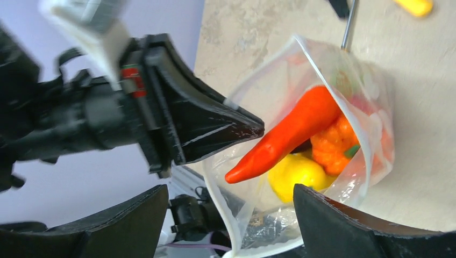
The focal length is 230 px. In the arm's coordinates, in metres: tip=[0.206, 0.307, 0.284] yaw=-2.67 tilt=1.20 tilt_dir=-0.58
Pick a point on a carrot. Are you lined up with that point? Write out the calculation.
Carrot: pixel (290, 134)
Spot straight below the gripper: (386, 183)
Error right in the image ≈ -0.016 m
Error up in the image ≈ 0.048 m
Image right, in the arm's axes = (cos(yaw), sin(yaw)) = (cos(-2.67), sin(-2.67)) = (-0.891, -0.454)
Image up, in the arm's axes = (-sin(yaw), cos(yaw)) = (0.454, -0.891)
Move = error right × image right + error up × image up = -0.016 × (-0.891, -0.454) + 0.048 × (0.454, -0.891) = (0.036, -0.036) m
New position = tip + move = (0.206, 0.307) + (0.036, -0.036) = (0.242, 0.271) m
Distance to move = √(0.036² + (-0.036)²) = 0.051 m
Lined up (within 0.02 m)? 0.051 ≥ 0.02, so no
